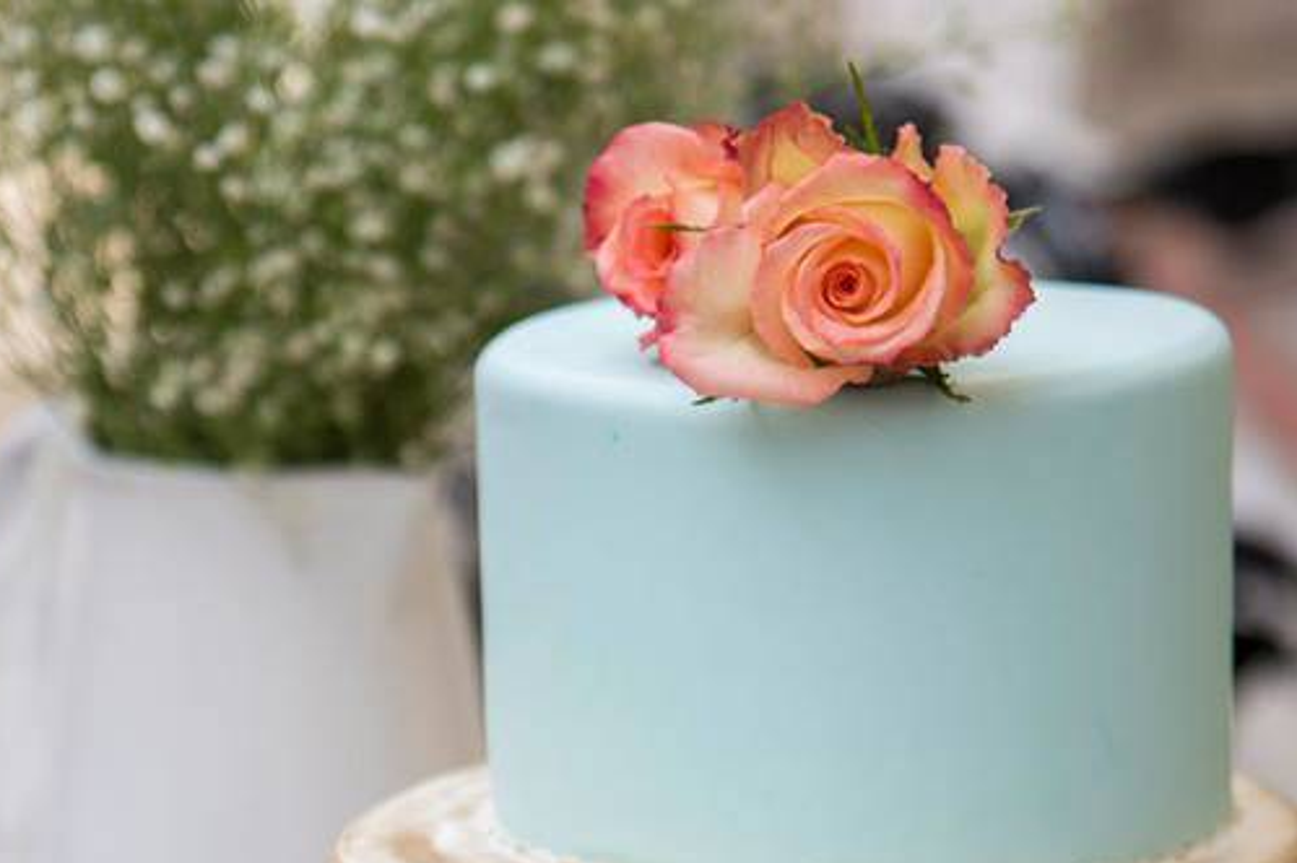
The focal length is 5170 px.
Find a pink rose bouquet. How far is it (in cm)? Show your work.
Pixel: (804, 256)
Endpoints: (586, 224), (1033, 282)
Size in pixels = sqrt((1033 - 586)**2 + (282 - 224)**2) = 451 px
True size ~ 9.4 cm
Depth = focal length * true size / size in pixels = 5170 * 9.4 / 451 = 107.8 cm
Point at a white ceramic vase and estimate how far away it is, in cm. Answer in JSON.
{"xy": [185, 762], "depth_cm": 137.5}
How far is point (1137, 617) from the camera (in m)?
1.12
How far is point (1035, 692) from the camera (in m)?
1.11
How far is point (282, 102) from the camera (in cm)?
134.6
